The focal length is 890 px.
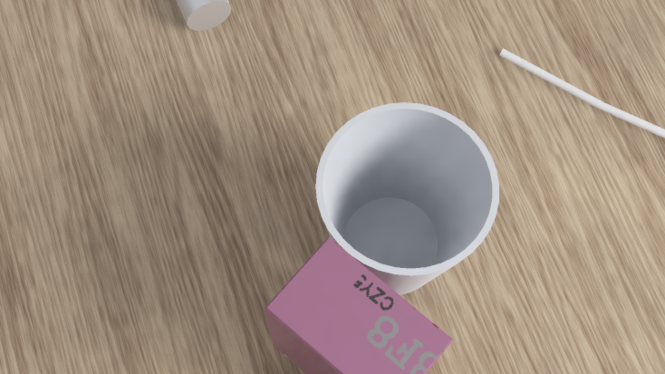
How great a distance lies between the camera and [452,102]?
0.502m

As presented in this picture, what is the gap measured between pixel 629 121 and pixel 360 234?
16.4cm

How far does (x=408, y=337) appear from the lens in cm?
36.3

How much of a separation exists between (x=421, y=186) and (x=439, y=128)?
0.057 m

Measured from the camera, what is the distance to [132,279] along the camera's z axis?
464mm

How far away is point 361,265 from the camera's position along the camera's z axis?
37.3cm

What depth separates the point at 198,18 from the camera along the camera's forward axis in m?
0.500

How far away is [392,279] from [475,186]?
0.059 meters

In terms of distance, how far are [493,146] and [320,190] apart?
145 millimetres

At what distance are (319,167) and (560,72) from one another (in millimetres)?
190

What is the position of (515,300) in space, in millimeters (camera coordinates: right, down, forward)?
(95, 59, 465)

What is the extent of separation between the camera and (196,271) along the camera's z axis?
1.529 feet

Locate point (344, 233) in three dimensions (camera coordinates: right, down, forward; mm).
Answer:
(6, 24, 471)

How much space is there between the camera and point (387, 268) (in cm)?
37.4

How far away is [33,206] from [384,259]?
0.190 m

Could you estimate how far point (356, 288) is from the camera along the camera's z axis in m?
0.369

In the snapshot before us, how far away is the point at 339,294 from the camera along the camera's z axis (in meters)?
0.368

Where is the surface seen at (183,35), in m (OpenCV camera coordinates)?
(-0.086, -0.087, 0.513)
